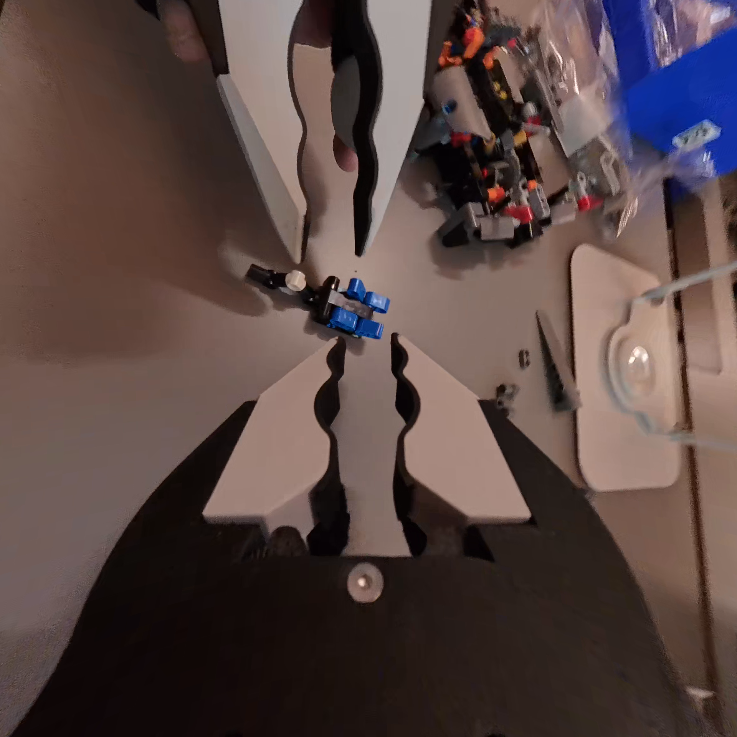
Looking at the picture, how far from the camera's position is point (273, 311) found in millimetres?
170

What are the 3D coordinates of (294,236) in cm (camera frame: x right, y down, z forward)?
(-3.2, -5.8, 13.5)

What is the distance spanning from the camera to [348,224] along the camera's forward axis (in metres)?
0.197

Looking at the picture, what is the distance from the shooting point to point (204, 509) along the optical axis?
64 millimetres

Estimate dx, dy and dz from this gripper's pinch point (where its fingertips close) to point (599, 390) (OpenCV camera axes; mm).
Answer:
(211, 35, 131)

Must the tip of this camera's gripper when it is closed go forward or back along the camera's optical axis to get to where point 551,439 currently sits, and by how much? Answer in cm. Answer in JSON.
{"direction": "forward", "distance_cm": 10.0}

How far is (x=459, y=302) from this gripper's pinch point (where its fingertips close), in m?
0.107

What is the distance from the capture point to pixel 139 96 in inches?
6.08

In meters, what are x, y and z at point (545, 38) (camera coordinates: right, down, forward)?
(0.161, -0.301, 0.282)

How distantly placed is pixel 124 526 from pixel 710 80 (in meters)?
0.585

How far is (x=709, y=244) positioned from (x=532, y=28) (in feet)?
1.293

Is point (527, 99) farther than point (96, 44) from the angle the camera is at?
Yes

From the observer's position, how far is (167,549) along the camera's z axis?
57 millimetres

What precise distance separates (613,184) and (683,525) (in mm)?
355

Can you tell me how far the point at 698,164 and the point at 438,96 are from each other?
358 mm

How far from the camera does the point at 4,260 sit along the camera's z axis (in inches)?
4.97

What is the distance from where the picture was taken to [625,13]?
313 mm

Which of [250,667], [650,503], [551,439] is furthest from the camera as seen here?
[650,503]

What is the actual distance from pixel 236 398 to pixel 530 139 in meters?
0.340

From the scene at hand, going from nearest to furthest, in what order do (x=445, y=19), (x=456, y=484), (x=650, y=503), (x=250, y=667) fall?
(x=250, y=667) → (x=456, y=484) → (x=445, y=19) → (x=650, y=503)

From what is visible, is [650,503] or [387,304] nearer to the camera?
[387,304]

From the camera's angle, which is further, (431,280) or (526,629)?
(431,280)

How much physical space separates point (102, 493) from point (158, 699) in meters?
0.127

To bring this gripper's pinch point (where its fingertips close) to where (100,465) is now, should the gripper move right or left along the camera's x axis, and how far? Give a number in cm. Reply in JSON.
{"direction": "left", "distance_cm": 11.4}

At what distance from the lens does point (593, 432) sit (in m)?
0.273

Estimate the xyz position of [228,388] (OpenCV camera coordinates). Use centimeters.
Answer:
(-7.1, 1.0, 15.6)

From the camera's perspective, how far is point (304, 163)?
189mm
